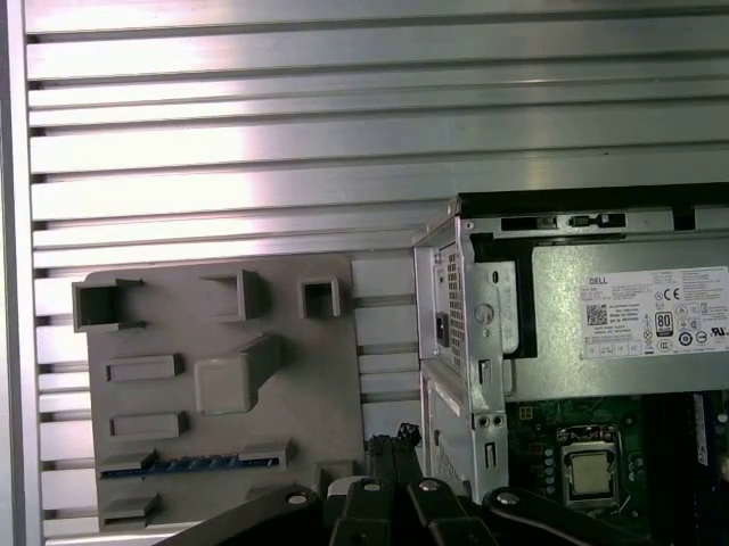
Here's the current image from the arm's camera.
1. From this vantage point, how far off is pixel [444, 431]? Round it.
27 cm
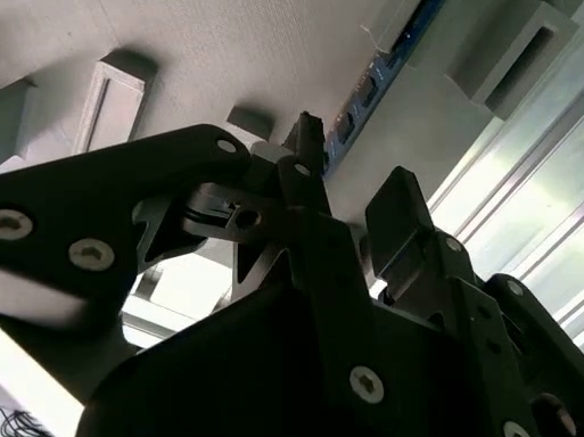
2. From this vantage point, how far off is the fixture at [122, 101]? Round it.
16 cm
